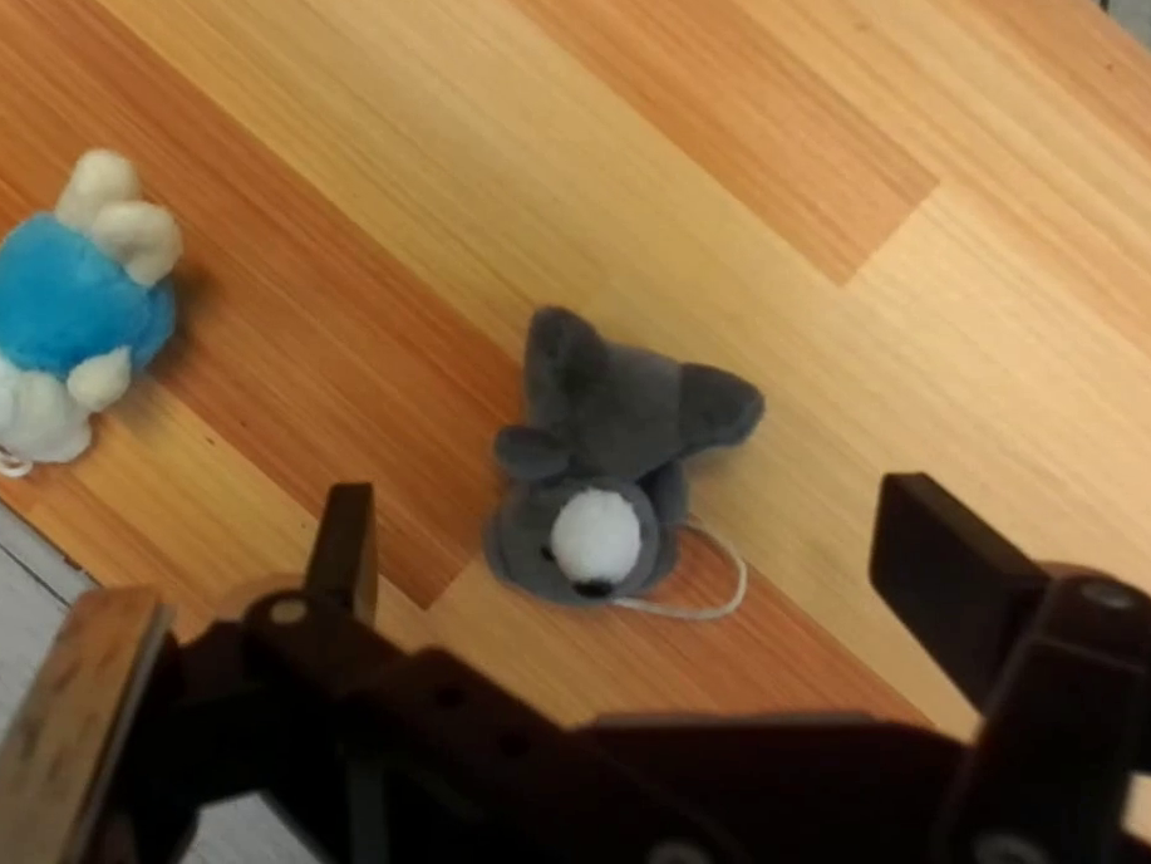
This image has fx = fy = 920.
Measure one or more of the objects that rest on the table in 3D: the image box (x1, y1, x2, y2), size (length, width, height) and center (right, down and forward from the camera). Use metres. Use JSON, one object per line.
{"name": "gray plush toy", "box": [484, 308, 764, 608], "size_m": [0.059, 0.051, 0.040], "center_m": [0.006, 0.009, 0.205]}

